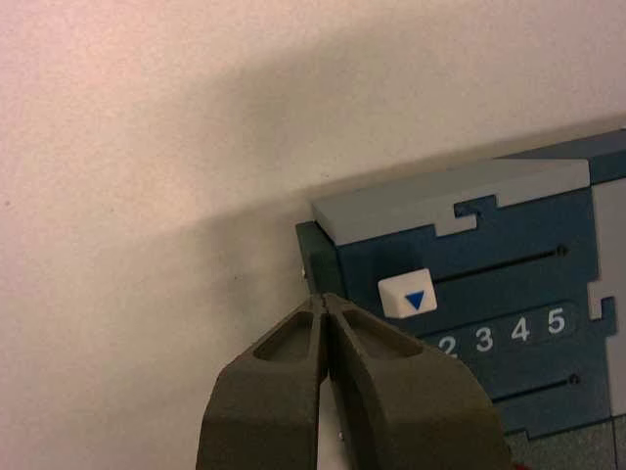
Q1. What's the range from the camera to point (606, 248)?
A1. About 16.7 cm from the camera.

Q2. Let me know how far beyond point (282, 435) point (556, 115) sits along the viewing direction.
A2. 17.6 cm behind.

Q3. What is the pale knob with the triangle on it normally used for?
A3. sliding along the slot to a setting

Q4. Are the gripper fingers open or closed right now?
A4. The gripper fingers are closed, with their tips together.

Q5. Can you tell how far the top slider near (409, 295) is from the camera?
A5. The top slider near (409, 295) sits about 14.7 cm away.

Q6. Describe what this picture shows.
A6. A dark gripper points at the corner of a blue and grey panel with a white slider knob, slots and printed numbers, lying on a pale surface.

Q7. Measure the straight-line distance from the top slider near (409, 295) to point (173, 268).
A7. Roughly 14.3 cm.

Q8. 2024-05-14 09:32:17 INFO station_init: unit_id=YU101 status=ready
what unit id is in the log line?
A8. YU101

